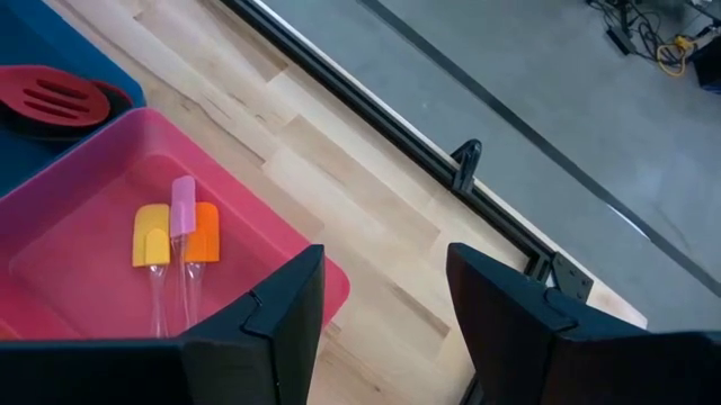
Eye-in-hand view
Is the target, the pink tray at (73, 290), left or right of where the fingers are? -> The answer is left.
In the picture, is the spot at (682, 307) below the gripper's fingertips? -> Yes.
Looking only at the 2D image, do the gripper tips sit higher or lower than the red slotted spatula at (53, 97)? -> The gripper tips are lower in the 2D image.
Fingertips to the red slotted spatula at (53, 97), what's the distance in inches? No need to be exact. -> I estimate 15 in.
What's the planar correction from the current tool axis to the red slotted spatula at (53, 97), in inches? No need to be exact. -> It's 12 in to the left and 1 in up in the gripper's frame.
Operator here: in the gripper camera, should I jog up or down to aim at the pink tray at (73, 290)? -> It's down.
